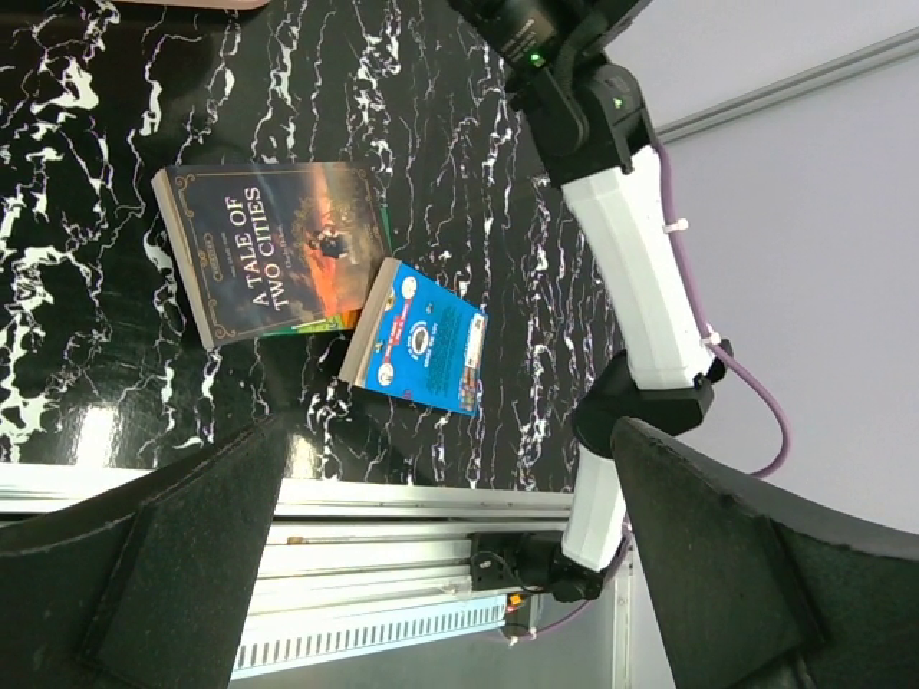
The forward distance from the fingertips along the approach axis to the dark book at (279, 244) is 314 mm.
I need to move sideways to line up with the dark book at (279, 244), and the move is 164 mm left.
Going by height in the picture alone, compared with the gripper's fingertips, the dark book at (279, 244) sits higher.
